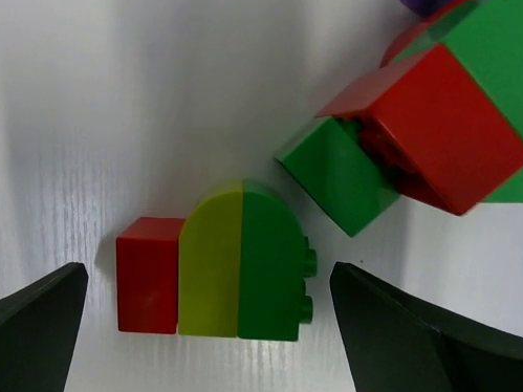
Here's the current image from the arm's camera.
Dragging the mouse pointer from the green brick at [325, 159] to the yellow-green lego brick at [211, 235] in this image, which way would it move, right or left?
left
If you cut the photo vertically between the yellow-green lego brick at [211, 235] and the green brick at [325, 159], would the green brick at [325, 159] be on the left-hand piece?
no
